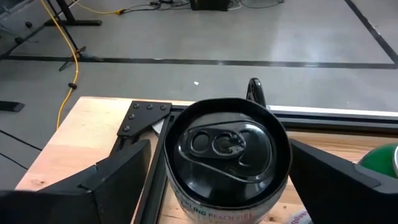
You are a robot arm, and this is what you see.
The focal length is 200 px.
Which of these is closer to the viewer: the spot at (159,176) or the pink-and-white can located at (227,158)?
the pink-and-white can located at (227,158)
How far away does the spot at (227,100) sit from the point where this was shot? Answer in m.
It's roughly 0.099 m from the lens.
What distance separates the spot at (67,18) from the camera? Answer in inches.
It's 94.8 in away.
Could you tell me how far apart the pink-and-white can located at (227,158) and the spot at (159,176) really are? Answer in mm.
That's roughly 165 mm.
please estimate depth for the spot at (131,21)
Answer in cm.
I'd say 242.9 cm.
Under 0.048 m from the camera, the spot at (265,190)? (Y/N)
N
